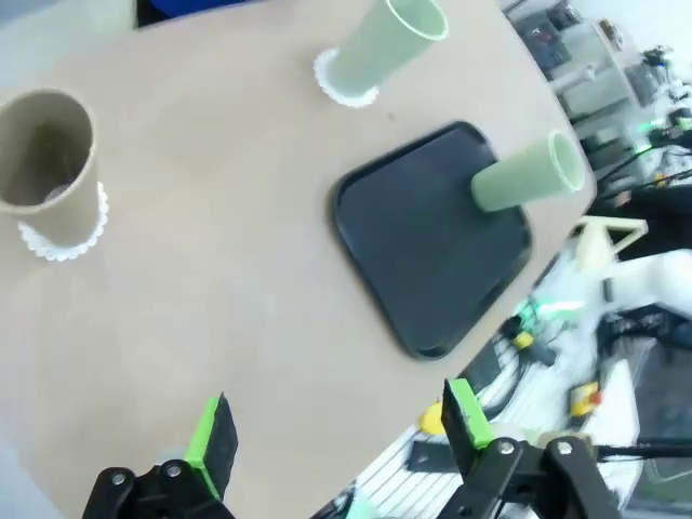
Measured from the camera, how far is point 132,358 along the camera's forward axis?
324 millimetres

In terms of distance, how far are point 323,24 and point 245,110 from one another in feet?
0.675

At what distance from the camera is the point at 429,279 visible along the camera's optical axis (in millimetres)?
511

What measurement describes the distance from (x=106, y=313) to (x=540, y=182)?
536 millimetres

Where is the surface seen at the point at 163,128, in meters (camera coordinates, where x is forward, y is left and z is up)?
(0.371, 0.192, 0.145)

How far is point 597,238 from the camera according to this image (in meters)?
1.294

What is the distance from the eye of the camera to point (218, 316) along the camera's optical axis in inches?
14.72

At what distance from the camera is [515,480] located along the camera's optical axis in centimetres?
8.8

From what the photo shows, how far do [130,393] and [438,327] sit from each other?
0.379m

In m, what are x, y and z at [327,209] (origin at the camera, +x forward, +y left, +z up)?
(0.453, 0.019, 0.064)

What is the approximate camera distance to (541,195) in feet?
1.633

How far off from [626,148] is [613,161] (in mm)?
112

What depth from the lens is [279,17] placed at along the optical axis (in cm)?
46.1

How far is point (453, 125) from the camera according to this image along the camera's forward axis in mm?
571

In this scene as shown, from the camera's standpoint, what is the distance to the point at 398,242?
493mm

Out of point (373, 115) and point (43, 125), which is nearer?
point (43, 125)

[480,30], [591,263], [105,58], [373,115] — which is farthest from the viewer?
[591,263]

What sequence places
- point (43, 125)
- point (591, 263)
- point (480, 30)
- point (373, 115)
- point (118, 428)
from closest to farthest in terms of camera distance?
point (43, 125) → point (118, 428) → point (373, 115) → point (480, 30) → point (591, 263)

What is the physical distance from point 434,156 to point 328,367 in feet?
1.098

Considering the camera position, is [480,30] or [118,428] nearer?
[118,428]

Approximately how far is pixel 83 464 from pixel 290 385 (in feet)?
0.764

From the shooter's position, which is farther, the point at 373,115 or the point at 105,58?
the point at 373,115

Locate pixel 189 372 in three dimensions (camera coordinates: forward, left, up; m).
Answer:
(0.349, 0.149, -0.105)
